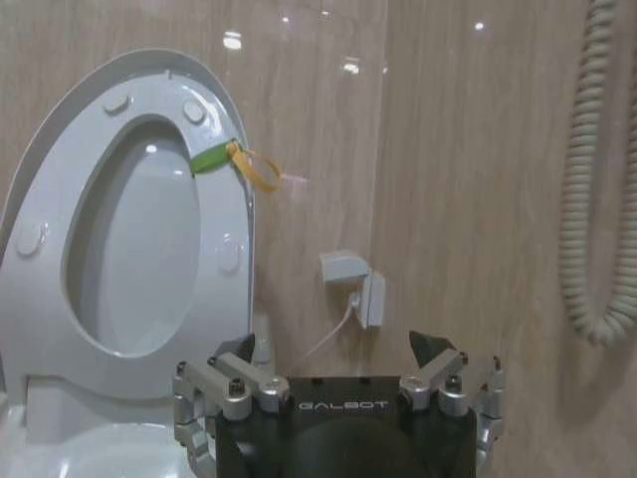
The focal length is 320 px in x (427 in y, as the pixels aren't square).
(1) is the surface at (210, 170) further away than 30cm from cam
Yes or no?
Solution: yes
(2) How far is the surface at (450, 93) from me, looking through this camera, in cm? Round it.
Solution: 53cm or so.
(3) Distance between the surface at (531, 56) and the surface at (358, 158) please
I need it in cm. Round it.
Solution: 55cm or so.
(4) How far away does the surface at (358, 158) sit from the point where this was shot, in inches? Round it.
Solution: Its depth is about 35in.
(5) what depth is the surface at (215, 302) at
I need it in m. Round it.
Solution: Roughly 0.50m from the viewpoint.
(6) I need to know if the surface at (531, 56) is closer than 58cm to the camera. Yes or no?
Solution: yes
